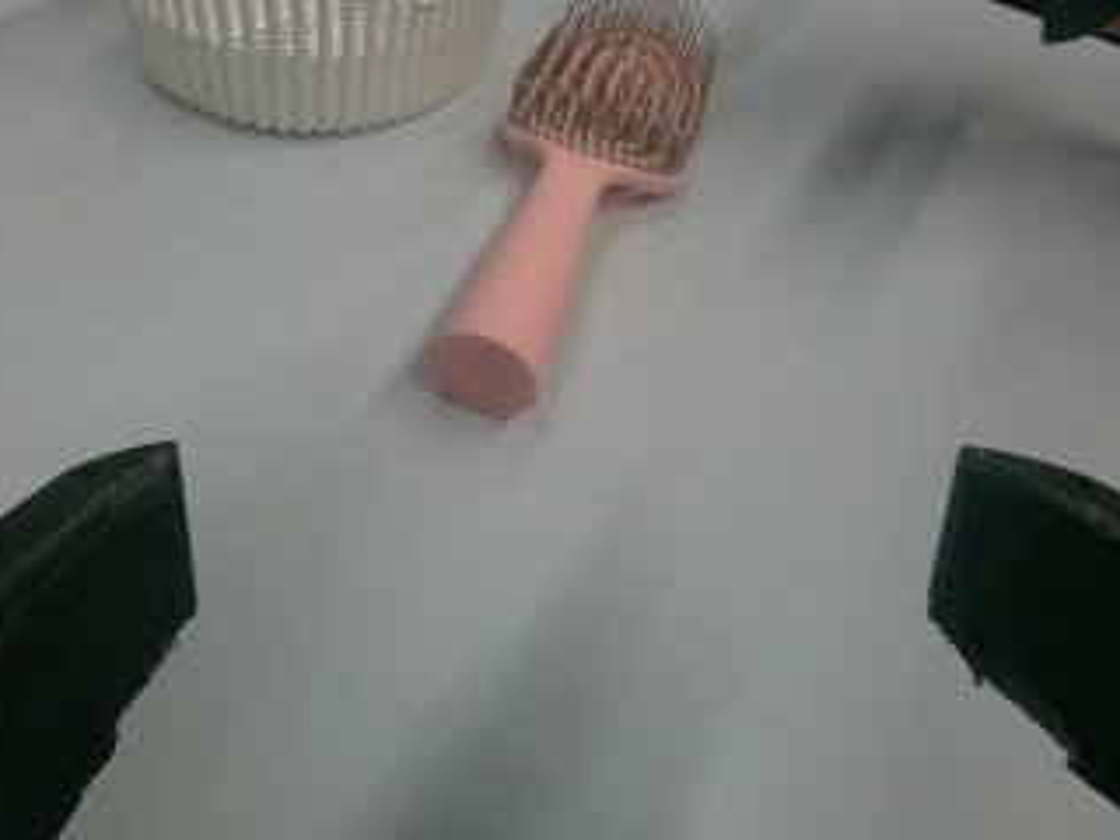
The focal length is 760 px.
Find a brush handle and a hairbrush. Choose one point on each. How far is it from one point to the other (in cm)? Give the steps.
Brush handle: at (491, 351), depth ≈ 19.0 cm
Hairbrush: at (621, 68), depth ≈ 31.5 cm
Offset across the image ≈ 14.0 cm
Depth offset = 31.5 − 19.0 = 12.5 cm
Total distance = √(offset across the image² + depth offset²) = √(14.0² + 12.5²) = 18.8 cm
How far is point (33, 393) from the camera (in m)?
0.195
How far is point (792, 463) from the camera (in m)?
0.216
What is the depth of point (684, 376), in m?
0.232
